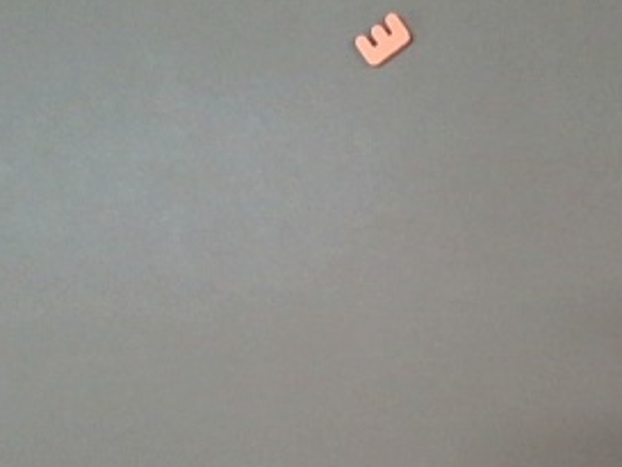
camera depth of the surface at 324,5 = 59.5 cm
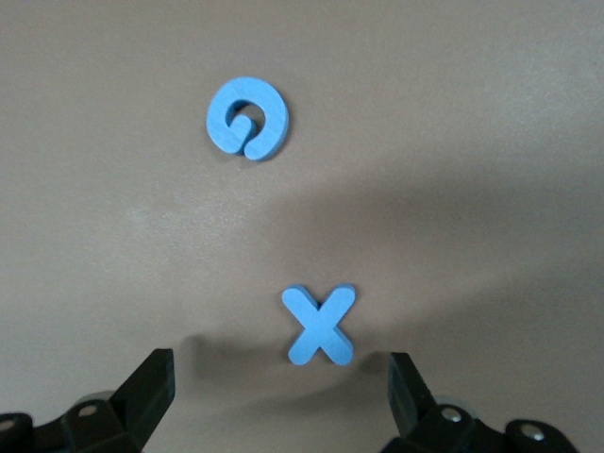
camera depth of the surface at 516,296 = 14.5 cm
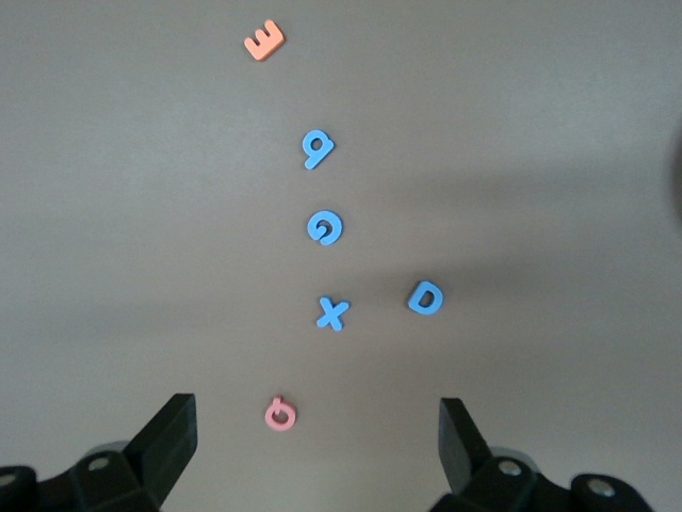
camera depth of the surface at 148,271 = 41.5 cm
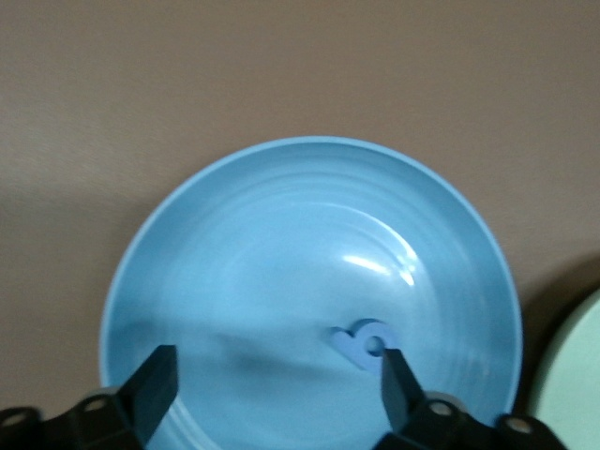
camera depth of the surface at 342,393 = 19.1 cm
